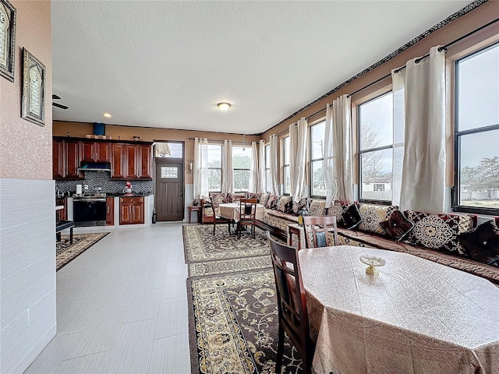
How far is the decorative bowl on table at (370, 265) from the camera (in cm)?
134.3
